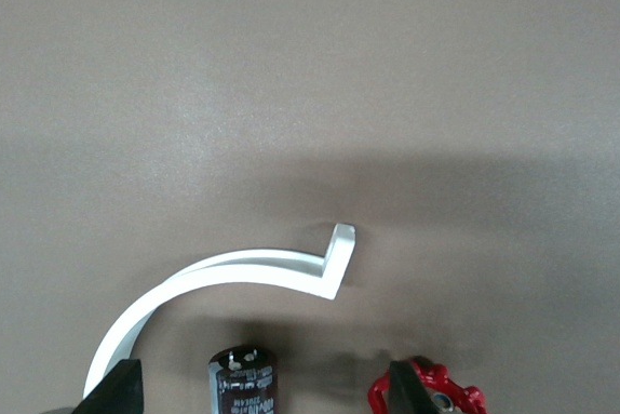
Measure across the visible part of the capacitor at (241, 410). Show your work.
Actual span ≈ 2.8 cm
Edge pixels: (211, 412), (277, 409)
Span in the image = √((277 − 211)² + (412 − 409)²) = 66 px
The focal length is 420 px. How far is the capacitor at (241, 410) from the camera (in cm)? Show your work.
Depth = focal length × actual span ÷ span in the image = 420 × 2.8 ÷ 66 = 17.8 cm
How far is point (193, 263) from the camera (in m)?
0.195
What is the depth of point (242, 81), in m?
0.181
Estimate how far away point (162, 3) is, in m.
0.180
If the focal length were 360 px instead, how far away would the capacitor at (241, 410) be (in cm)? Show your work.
Depth = focal length × actual span ÷ span in the image = 360 × 2.8 ÷ 66 = 15.3 cm
